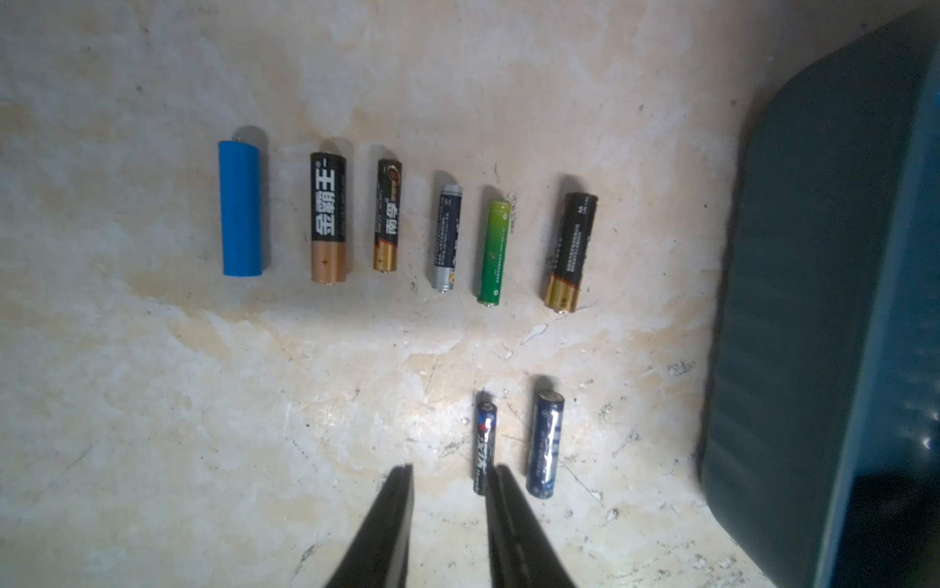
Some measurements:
<question>How far must the jaws travel forward to reach the level of the small dark battery at (x=484, y=409)?</question>
<answer>5.4 cm</answer>
<question>How far must the jaws travel forward to reach the level of the blue battery at (x=239, y=170)?</question>
<answer>7.2 cm</answer>
<question>distance left right from fingers to the blue battery at (x=239, y=170)?</question>
<answer>left 8.5 cm</answer>
<question>Tell me whether the small dark battery at (x=484, y=409) is left or right of the end effector.</question>
<answer>right</answer>
<question>how far up or down should you move the gripper, in its own frame, to line up on the blue battery at (x=239, y=170)?</question>
<answer>up 7.1 cm</answer>
